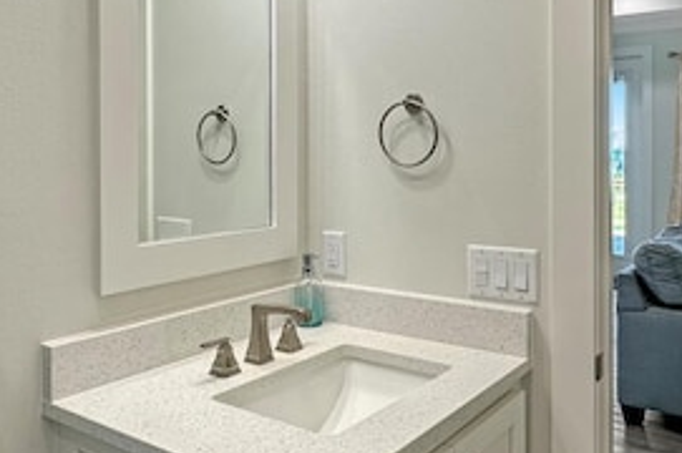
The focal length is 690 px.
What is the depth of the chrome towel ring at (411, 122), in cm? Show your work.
Edges: (410, 92), (410, 174)
Real size ≈ 20.0 cm
Apparent size = 174 − 92 = 82 px
Distance from the camera = focal length × real size ÷ apparent size = 690 × 20.0 ÷ 82 = 168.3 cm
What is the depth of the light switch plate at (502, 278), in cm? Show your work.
Edges: (466, 275), (538, 275)
Real size ≈ 16.6 cm
Apparent size = 538 − 466 = 72 px
Distance from the camera = focal length × real size ÷ apparent size = 690 × 16.6 ÷ 72 = 159.1 cm
